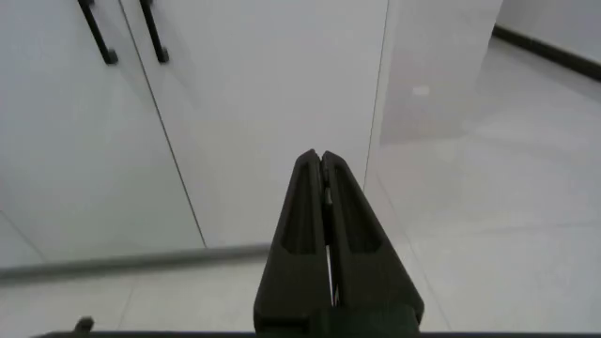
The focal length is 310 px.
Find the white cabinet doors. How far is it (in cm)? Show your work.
Pixel: (263, 113)
Edge pixels: (164, 122), (371, 122)
Size in pixels = 371 - 164 = 207 px
Physical size ≈ 37.2 cm
Depth = focal length × physical size / size in pixels = 310 × 37.2 / 207 = 55.7 cm
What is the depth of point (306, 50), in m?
0.476
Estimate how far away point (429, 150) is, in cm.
114.8
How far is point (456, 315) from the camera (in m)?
0.690
